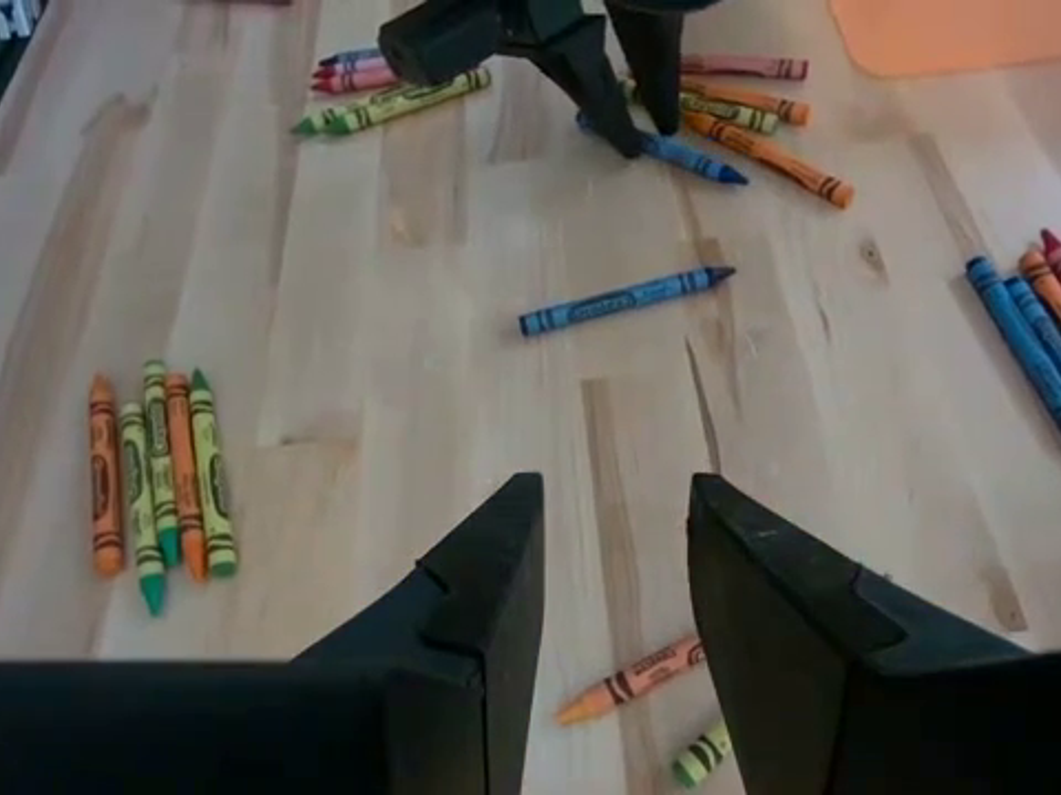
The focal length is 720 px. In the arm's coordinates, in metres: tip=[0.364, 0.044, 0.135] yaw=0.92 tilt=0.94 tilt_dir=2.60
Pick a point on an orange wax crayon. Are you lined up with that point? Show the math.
Orange wax crayon: at (677, 659)
Spot straight below the gripper: (656, 688)
Gap right in the picture: about 0.007 m
Gap up in the picture: about 0.009 m
Picture right, in the arm's axes = (cos(yaw), sin(yaw)) = (cos(0.92), sin(0.92)) = (0.606, 0.796)
Picture up, in the arm's axes = (-sin(yaw), cos(yaw)) = (-0.796, 0.606)
Move = gap right * picture right + gap up * picture up = 0.007 * (0.606, 0.796) + 0.009 * (-0.796, 0.606) = (-0.003, 0.011) m
New position = tip + move = (0.364, 0.044) + (-0.003, 0.011) = (0.361, 0.055) m
Distance to move = sqrt((-0.003)^2 + 0.011^2) = 0.011 m
Lined up (within 0.02 m)? 0.011 < 0.02, so yes
